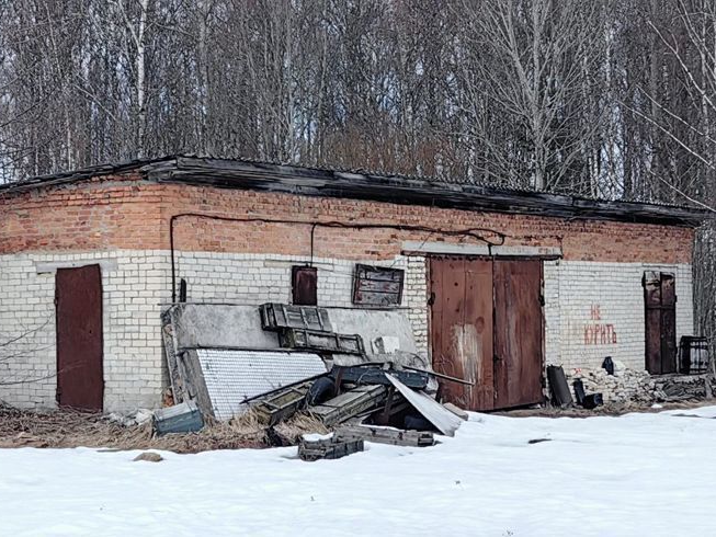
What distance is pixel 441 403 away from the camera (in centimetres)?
1430

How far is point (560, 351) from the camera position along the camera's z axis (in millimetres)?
17024

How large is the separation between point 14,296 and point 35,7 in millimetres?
15930

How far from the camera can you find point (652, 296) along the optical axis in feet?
60.1

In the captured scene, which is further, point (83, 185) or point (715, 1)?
point (715, 1)

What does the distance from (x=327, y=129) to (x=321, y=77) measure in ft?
4.29

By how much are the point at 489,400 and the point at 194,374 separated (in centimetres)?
474

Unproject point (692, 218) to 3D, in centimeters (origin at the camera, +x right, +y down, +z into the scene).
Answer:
(521, -78, 1870)

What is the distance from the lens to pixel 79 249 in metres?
13.6

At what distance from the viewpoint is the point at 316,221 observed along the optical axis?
1441 cm

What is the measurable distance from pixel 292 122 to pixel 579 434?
1733cm

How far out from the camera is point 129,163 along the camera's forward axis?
505 inches

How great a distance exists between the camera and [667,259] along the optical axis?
18.6 meters

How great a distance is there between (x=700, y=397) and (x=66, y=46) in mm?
18339

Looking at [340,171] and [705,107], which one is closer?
[340,171]

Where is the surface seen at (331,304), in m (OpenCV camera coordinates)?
(-0.30, 0.42, 14.47)

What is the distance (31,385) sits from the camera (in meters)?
14.1

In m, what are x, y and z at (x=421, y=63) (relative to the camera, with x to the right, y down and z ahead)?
(1.66, -5.36, 31.90)

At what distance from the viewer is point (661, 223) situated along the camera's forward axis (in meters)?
18.5

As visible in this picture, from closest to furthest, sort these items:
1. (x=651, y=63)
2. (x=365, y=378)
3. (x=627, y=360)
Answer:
(x=365, y=378) < (x=627, y=360) < (x=651, y=63)

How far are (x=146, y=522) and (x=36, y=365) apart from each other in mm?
6309

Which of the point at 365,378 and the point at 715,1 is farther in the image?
the point at 715,1

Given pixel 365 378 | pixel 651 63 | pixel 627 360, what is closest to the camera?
pixel 365 378
